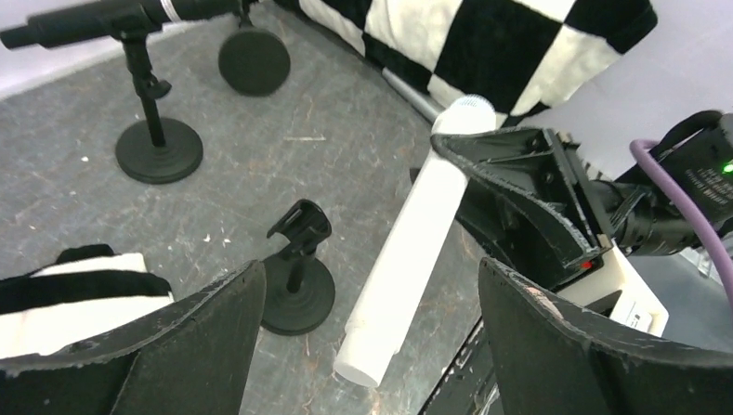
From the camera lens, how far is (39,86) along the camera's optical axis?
0.591 metres

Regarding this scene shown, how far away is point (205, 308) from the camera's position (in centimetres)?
9.5

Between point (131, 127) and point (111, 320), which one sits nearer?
point (111, 320)

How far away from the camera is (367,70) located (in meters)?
0.798

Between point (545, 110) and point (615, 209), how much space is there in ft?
1.936

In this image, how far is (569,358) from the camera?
76mm

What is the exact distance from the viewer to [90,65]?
634 millimetres

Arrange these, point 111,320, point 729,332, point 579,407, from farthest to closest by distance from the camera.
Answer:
1. point 729,332
2. point 111,320
3. point 579,407

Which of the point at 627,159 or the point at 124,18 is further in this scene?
the point at 627,159

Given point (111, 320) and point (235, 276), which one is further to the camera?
point (111, 320)

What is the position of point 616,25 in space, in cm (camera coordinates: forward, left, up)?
(58.5, -37.1, 27.0)

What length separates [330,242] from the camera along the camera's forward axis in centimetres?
57.9

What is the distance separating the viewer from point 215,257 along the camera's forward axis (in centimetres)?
52.6

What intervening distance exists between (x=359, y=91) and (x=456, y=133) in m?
0.512

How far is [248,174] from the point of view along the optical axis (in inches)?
23.74

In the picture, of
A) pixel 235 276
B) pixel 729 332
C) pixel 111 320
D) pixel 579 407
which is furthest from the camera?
pixel 729 332

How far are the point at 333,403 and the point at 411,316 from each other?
12.26 inches

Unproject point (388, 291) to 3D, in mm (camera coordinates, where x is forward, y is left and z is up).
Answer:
(217, -12, -45)

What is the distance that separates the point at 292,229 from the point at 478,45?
444 millimetres

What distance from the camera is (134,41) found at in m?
0.420

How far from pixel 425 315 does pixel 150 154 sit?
1.454 ft

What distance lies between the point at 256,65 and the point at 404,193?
1.028ft

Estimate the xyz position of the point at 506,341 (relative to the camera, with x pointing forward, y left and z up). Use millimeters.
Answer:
(112, -40, -38)
